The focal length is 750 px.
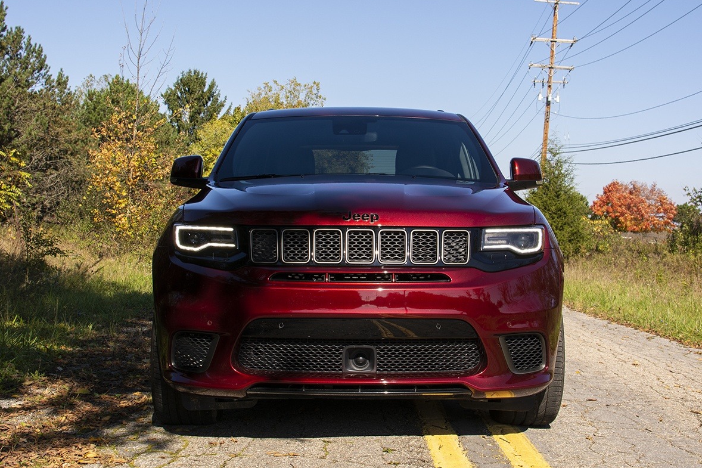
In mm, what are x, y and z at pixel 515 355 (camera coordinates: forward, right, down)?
(3485, 763, 560)

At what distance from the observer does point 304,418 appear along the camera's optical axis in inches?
164

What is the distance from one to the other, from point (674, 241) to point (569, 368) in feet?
80.9

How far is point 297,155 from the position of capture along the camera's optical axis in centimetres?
479

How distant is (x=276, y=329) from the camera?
3.34m

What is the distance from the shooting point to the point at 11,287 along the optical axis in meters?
8.07

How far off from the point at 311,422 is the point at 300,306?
1.03 meters

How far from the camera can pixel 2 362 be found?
5.14 meters

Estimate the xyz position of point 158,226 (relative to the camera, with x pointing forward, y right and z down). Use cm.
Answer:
(1755, -447, -17)

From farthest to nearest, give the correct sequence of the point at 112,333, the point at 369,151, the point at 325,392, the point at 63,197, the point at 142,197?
the point at 63,197, the point at 142,197, the point at 112,333, the point at 369,151, the point at 325,392

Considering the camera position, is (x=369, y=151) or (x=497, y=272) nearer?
(x=497, y=272)

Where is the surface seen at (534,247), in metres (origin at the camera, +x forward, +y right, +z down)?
(3.59, 0.88, 0.06)

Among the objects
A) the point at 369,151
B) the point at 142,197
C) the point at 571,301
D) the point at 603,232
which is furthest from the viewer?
the point at 603,232

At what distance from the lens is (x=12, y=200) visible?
12.5 metres

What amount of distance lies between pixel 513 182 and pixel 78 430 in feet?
9.15

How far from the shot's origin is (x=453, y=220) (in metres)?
3.48

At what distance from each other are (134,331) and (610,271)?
16.1 metres

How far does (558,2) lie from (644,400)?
118ft

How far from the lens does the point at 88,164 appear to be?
33.7 metres

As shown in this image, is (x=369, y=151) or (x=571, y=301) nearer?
(x=369, y=151)

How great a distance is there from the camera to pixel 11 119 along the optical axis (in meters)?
31.8

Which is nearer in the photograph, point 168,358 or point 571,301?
point 168,358

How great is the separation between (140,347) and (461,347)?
3.71 meters
